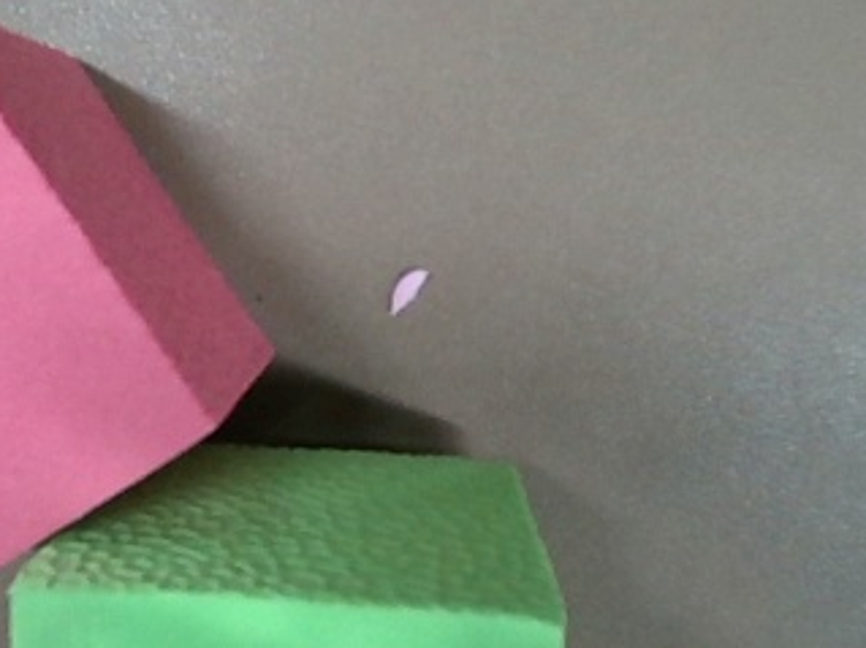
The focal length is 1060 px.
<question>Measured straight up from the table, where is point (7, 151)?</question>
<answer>Roughly 6.0cm</answer>
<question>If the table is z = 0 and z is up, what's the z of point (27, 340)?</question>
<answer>Roughly 6.1cm</answer>
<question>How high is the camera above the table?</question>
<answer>Roughly 17.9cm</answer>
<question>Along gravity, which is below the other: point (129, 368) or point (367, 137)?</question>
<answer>Point (367, 137)</answer>
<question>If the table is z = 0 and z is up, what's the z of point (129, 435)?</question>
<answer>Roughly 6.1cm</answer>
